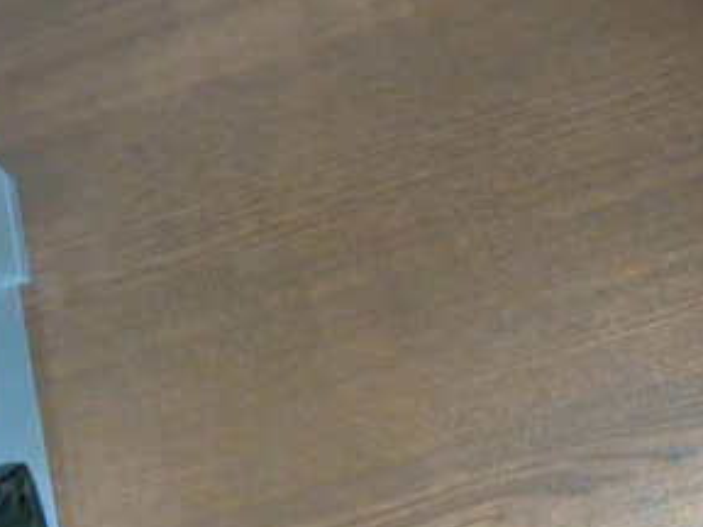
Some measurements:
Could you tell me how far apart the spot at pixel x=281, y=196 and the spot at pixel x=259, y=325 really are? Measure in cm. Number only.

7.1

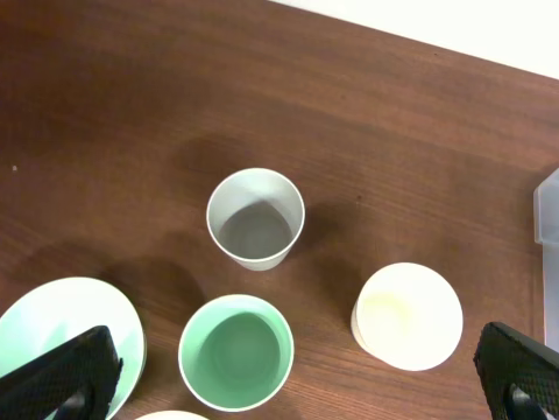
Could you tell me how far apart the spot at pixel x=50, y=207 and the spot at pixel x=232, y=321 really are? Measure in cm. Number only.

22.1

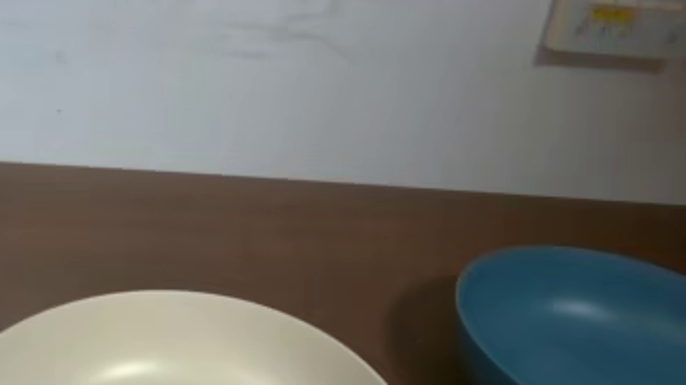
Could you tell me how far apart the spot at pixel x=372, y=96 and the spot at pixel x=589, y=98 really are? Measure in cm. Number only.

20.3

